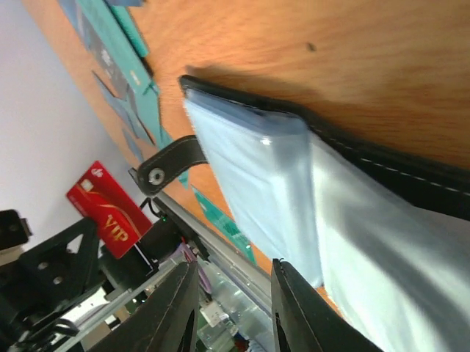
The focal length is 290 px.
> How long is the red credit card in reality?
85 mm, roughly.
